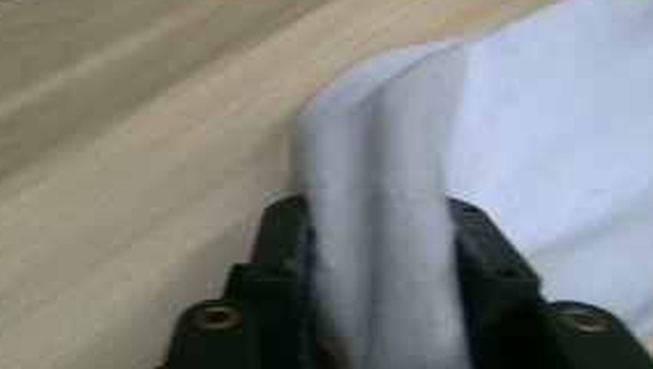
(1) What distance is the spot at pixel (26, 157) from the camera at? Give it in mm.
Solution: 118 mm
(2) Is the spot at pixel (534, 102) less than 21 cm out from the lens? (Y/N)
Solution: Y
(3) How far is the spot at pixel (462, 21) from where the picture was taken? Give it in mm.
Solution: 150 mm
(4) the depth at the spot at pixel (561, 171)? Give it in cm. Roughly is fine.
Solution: 11 cm
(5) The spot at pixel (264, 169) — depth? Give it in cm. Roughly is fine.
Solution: 12 cm
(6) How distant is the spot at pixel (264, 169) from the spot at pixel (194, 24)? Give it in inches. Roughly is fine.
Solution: 2 in
